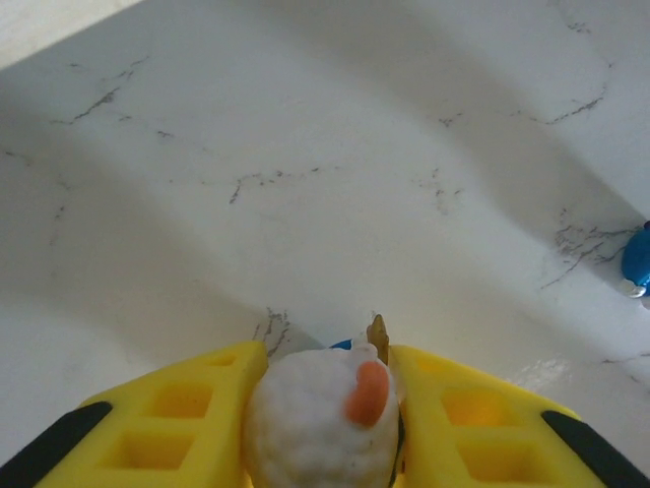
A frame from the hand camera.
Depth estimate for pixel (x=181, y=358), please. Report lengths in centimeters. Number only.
9.8
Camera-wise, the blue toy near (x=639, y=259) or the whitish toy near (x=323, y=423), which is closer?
whitish toy
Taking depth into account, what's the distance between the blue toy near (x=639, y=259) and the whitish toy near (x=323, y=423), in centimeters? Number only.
9.7
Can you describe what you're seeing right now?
My yellow gripper fingers are holding a bumpy white toy-like object with an orange patch over a white, marble-patterned surface, with a blue object partly visible at the right edge.
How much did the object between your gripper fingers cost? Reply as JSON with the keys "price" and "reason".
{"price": null, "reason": "I can't tell what it cost from the photo."}
